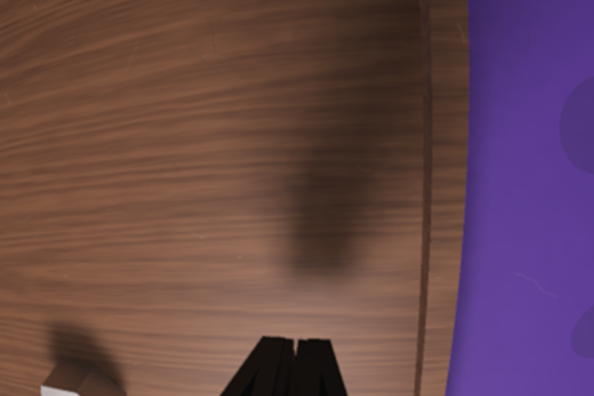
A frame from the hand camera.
- how far forward along the gripper's pointing direction is pixel (x=175, y=49) relative to the finger tips
- About 17 mm
- what in-plane offset gets the end effector aligned with the tray at (x=158, y=191) in the wrist cam view
- Left 31 mm and up 31 mm
- How much more must the gripper move forward for its fingers to be level with the tray at (x=158, y=191)?
- About 16 mm
- Give the along-axis distance from the fingertip plane to pixel (x=372, y=67).
- About 16 mm
- Give me the side offset to the nut at (x=86, y=394), measured from the fingertips.
- Left 66 mm
- For a straight-on approach to pixel (x=175, y=49), what lateral and vertical repositioning does the gripper need first?
- Left 24 mm and up 61 mm
- In order to align with pixel (x=372, y=67), should the arm translate left or right?
- Right
- Along the tool's pointing axis, how far past the tip is pixel (x=304, y=315)?
- About 15 mm
